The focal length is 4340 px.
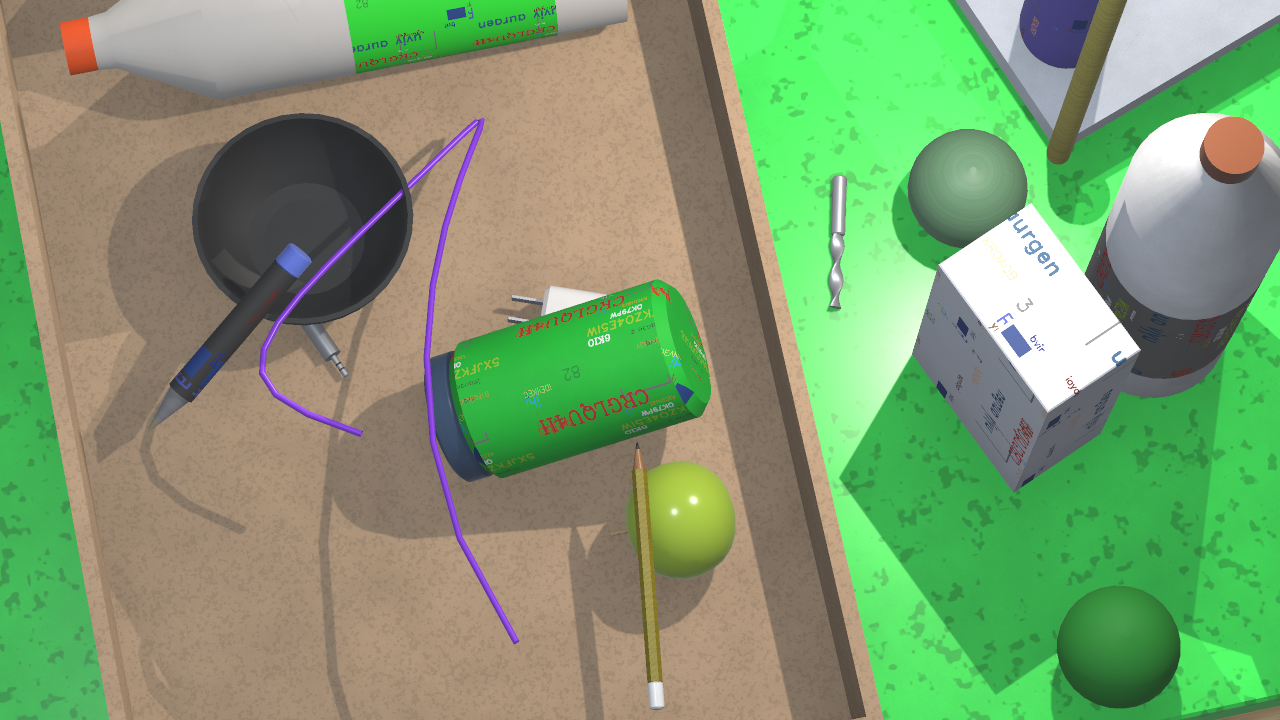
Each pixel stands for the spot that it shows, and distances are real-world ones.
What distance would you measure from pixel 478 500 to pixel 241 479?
13.1 cm

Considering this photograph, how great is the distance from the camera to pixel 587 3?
7.909 feet

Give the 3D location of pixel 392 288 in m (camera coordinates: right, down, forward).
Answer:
(-0.139, -0.040, 2.430)

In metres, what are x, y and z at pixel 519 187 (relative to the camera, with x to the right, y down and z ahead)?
(-0.068, -0.097, 2.448)

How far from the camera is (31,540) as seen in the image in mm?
2389

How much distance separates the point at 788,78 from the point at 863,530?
26.7cm

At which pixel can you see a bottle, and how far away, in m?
[1188,245], 2.190 m

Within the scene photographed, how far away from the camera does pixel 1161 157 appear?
7.192 feet

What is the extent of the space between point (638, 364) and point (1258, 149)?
1.201ft

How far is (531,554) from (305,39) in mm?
310

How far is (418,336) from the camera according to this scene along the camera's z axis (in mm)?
2423

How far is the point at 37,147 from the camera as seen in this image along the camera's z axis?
2.448 metres

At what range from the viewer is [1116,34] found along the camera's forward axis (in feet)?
8.087

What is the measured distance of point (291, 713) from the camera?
236.3 cm

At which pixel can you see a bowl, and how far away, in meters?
[306, 208], 2.434 meters

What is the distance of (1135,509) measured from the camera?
240.8 centimetres
